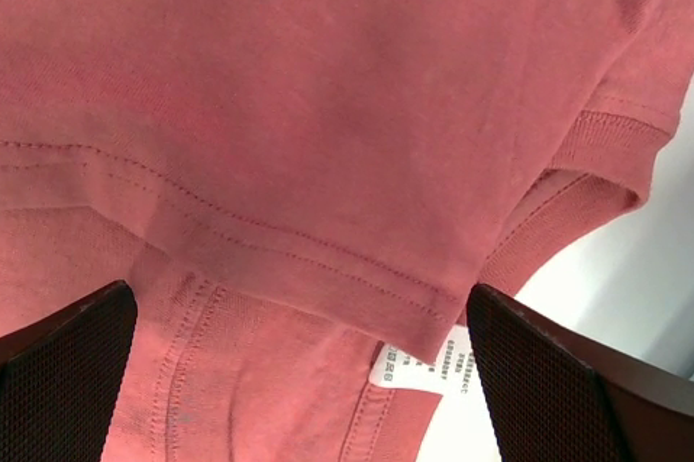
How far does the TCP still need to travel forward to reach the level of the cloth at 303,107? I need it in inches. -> 1.3 inches forward.
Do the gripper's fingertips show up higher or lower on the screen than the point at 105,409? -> The gripper's fingertips are higher in the frame.
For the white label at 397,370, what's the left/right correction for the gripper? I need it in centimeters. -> That's 3.2 centimeters to the right.
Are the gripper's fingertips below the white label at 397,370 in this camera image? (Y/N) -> N.
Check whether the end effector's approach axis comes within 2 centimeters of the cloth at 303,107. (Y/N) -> N
